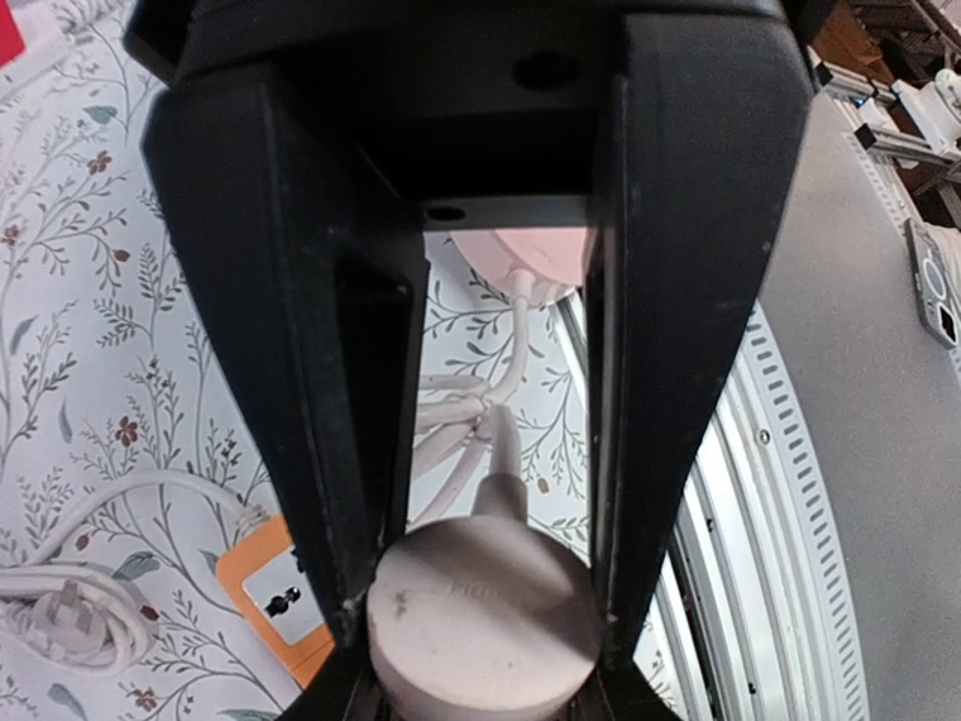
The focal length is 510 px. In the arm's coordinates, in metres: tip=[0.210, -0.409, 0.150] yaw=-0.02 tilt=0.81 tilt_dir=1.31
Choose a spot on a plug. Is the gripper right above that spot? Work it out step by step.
Plug: pixel (68, 622)
Spot straight below the gripper: (477, 618)
Error right in the picture ≈ -0.150 m
Error up in the picture ≈ -0.041 m
Picture right, in the arm's axes = (cos(yaw), sin(yaw)) = (cos(-0.02), sin(-0.02)) = (1.000, -0.020)
Picture up, in the arm's axes = (-sin(yaw), cos(yaw)) = (0.020, 1.000)
Move = error right * picture right + error up * picture up = -0.150 * (1.000, -0.020) + (-0.041) * (0.020, 1.000) = (-0.151, -0.038) m
New position = tip + move = (0.210, -0.409) + (-0.151, -0.038) = (0.059, -0.447) m
Distance to move = sqrt((-0.151)^2 + (-0.038)^2) = 0.156 m
Lined up (within 0.02 m)? 0.156 >= 0.02, so no
